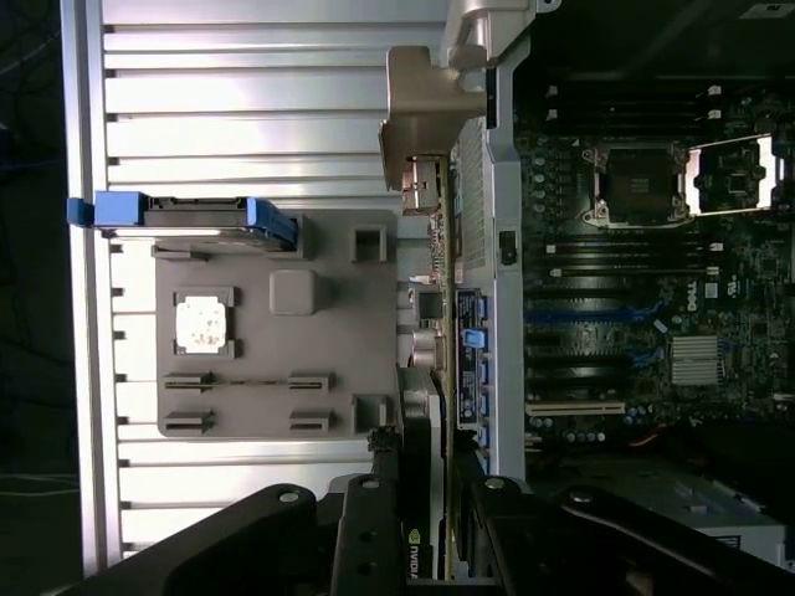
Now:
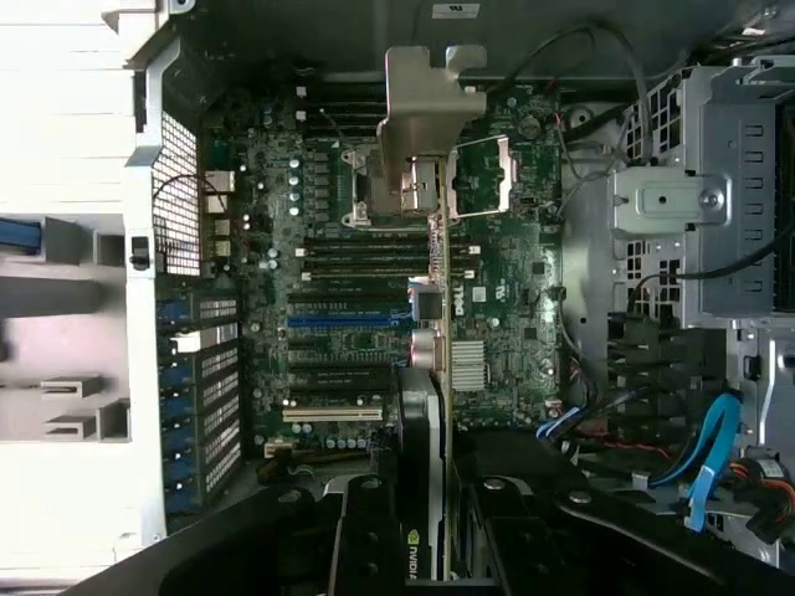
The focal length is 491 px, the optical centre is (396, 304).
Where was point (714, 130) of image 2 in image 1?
out of view
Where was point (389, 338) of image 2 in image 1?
[625, 333]
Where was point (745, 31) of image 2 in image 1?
out of view
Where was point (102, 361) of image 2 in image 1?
[335, 358]
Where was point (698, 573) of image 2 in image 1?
on the gripper
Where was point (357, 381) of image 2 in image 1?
[593, 376]
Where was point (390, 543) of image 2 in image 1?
on the gripper
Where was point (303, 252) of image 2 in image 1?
[554, 249]
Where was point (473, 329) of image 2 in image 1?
[705, 324]
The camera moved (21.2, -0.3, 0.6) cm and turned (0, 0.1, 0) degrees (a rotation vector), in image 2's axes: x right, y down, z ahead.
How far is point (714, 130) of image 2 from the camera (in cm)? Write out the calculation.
In image 1: out of view, so can't triangulate
Estimated depth ≈ 35.5 cm
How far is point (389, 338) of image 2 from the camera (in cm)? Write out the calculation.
In image 1: (625, 333)
Lens distortion: small
With the camera's turn undone = (625, 333) rotated by (0, -0.1, 0) degrees = (624, 333)
Shift in x = 624 − 389 = 235 px
Pixels from centre = 624 − 396 = 228 px
Depth = (focal length × move right − pixels from centre × move ahead) / shift = (491 × 21.2 − 228 × 0.6) / 235 = (10409.2 − 136.8) / 235 = 10272.4 / 235 = 43.7 cm
